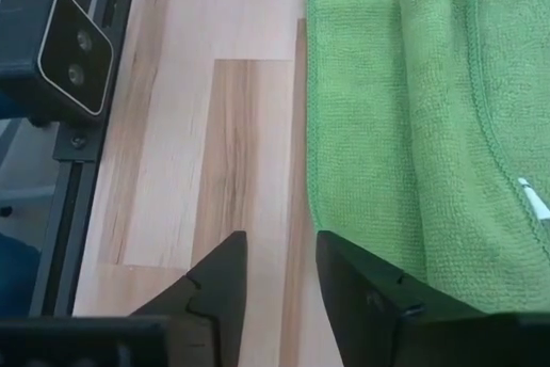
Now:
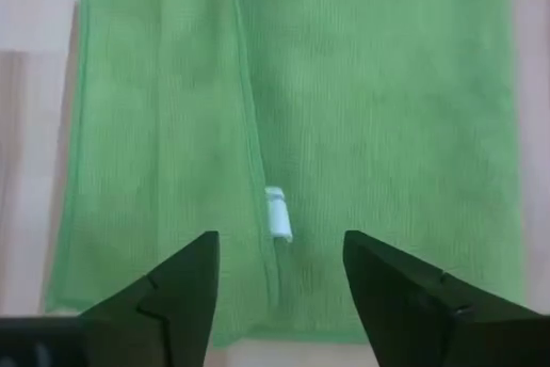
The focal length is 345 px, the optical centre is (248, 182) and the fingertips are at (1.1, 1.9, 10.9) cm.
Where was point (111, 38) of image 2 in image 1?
[336, 47]
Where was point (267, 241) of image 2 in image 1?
[536, 223]
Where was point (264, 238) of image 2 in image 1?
[533, 221]
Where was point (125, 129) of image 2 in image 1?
[359, 125]
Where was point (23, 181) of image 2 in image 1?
[263, 166]
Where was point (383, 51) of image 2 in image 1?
out of view
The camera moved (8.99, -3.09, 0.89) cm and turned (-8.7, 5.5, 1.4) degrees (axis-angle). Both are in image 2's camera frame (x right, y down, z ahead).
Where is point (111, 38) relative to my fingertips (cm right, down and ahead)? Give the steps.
Match in image 1: (336, 47)
Lens distortion: small
Corrected for the turn = (336, 47) rotated by (8.7, -5.5, -1.4) degrees = (303, -16)
Disparity in x = 303 - 111 = 192 px
Pixels from centre = 303 - 248 = 55 px
Depth = (focal length × move right - pixels from centre × move ahead) / disparity = (345 × 8.99 - 55 × 0.89) / 192 = (3101.55 - 48.95) / 192 = 3052.6 / 192 = 15.9 cm
Right of the camera = (x - centre x) × depth / focal length = (111 - 248) × 15.9 / 345 = -6.3 cm
Down from the camera = (y - centre y) × depth / focal length = (38 - 182) × 15.9 / 345 = -6.6 cm
Offset = (right, down, depth) - fingertips = (-6.3, -6.6, 15.9) - (1.1, 1.9, 10.9) = (-7.4, -8.5, 5.0) cm
Between the fingers? no
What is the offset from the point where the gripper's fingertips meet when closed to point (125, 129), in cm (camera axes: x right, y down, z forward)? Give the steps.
Match in image 1: (359, 125)
Lens distortion: small
Corrected for the turn = (359, 125) rotated by (8.7, -5.5, -1.4) degrees = (325, 69)
Disparity in x = 325 - 125 = 200 px
Pixels from centre = 325 - 248 = 77 px
Depth = (focal length × move right - pixels from centre × move ahead) / disparity = (345 × 8.99 - 77 × 0.89) / 200 = (3101.55 - 68.53) / 200 = 3033.02 / 200 = 15.2 cm
Right of the camera = (x - centre x) × depth / focal length = (125 - 248) × 15.2 / 345 = -5.4 cm
Down from the camera = (y - centre y) × depth / focal length = (129 - 182) × 15.2 / 345 = -2.3 cm
Offset = (right, down, depth) - fingertips = (-5.4, -2.3, 15.2) - (1.1, 1.9, 10.9) = (-6.5, -4.2, 4.3) cm
Between the fingers? no
